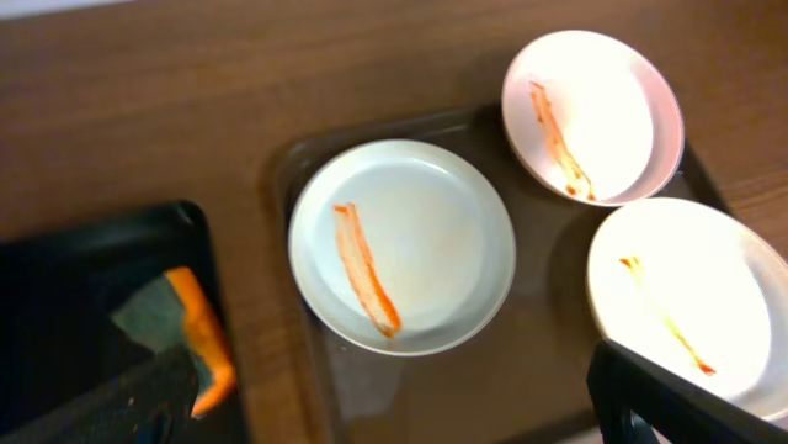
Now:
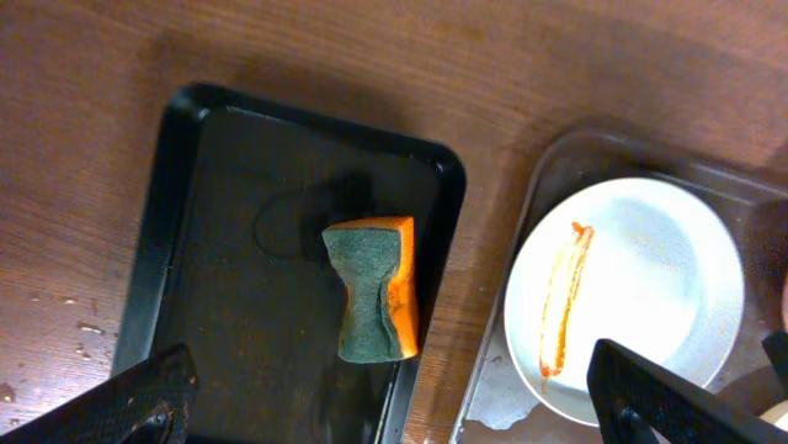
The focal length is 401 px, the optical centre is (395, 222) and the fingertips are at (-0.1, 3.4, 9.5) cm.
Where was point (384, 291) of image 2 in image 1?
[182, 332]
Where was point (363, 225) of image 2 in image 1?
[140, 290]
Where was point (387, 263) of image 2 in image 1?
[173, 308]
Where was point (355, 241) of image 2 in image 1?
[138, 306]
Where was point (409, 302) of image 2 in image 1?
[213, 333]
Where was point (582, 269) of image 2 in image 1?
[364, 236]
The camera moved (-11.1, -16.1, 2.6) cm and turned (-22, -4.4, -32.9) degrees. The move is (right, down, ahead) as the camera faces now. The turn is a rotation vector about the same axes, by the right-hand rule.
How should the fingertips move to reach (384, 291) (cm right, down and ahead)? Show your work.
In image 1: (182, 332)
Lens distortion: small
Corrected for the turn = (182, 332) rotated by (22, 4.4, 32.9) degrees = (232, 59)
Disparity in y = 59 − 291 = -232 px
Pixels from centre = 59 − 222 = -163 px
Depth = (focal length × move down − pixels from centre × move ahead) ÷ disparity = (401 × (-16.1) − (-163) × 2.6) ÷ (-232) = (-6456.1 − (-423.8)) ÷ (-232) = -6032.3 ÷ (-232) = 26.0 cm
Right of the camera = (x − centre x) × depth ÷ focal length = (384 − 395) × 26.0 ÷ 401 = -0.7 cm
Down from the camera = (y − centre y) × depth ÷ focal length = (291 − 222) × 26.0 ÷ 401 = 4.5 cm
From the fingertips = (right, down, depth) − fingertips = (-0.7, 4.5, 26.0) − (-0.1, 3.4, 9.5) = (-0.6, 1.1, 16.5) cm
Would the fingertips close on that exact spot? no
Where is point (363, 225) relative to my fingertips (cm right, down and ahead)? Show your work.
In image 1: (140, 290)
Lens distortion: small
Corrected for the turn = (140, 290) rotated by (22, 4.4, 32.9) degrees = (211, -5)
Disparity in y = -5 − 225 = -230 px
Pixels from centre = -5 − 222 = -227 px
Depth = (focal length × move down − pixels from centre × move ahead) ÷ disparity = (401 × (-16.1) − (-227) × 2.6) ÷ (-230) = (-6456.1 − (-590.2)) ÷ (-230) = -5865.9 ÷ (-230) = 25.5 cm
Right of the camera = (x − centre x) × depth ÷ focal length = (363 − 395) × 25.5 ÷ 401 = -2.0 cm
Down from the camera = (y − centre y) × depth ÷ focal length = (225 − 222) × 25.5 ÷ 401 = 0.2 cm
From the fingertips = (right, down, depth) − fingertips = (-2.0, 0.2, 25.5) − (-0.1, 3.4, 9.5) = (-1.9, -3.2, 16.0) cm
Would the fingertips close on that exact spot? no
